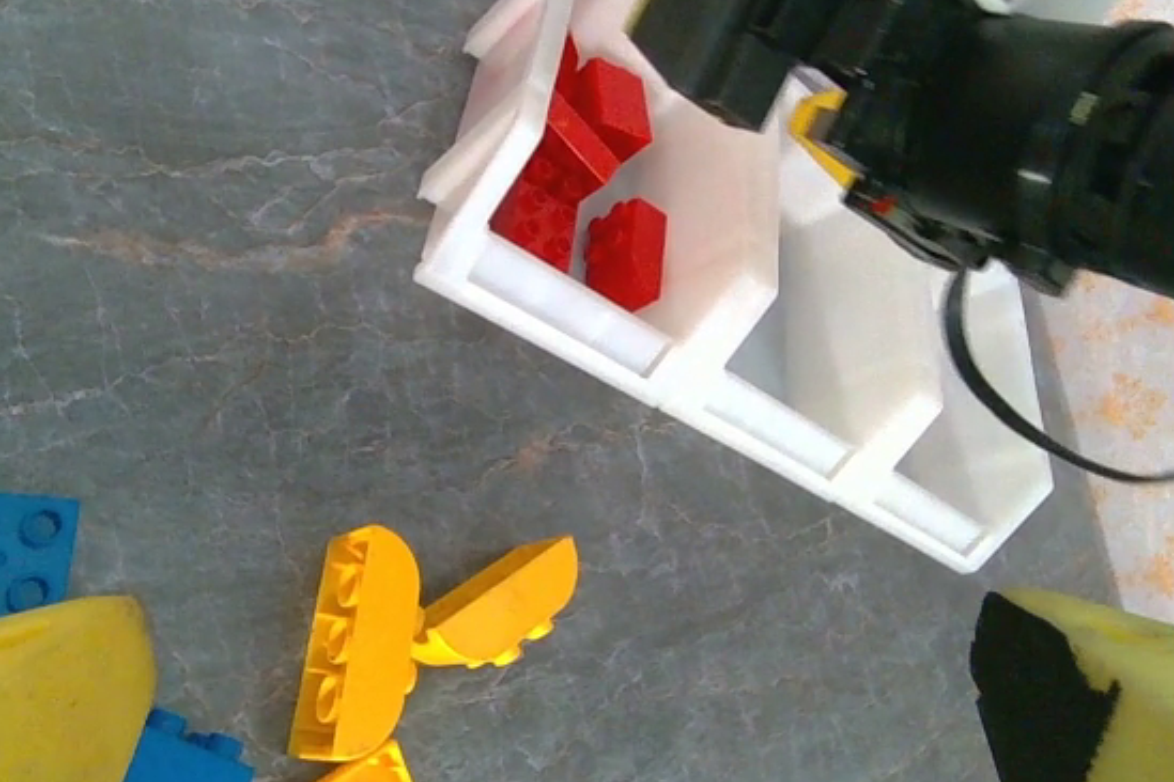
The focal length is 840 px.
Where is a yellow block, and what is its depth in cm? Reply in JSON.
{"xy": [477, 627], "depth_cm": 25.9}
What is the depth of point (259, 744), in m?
0.24
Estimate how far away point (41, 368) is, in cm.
23.8
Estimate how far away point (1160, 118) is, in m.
0.18
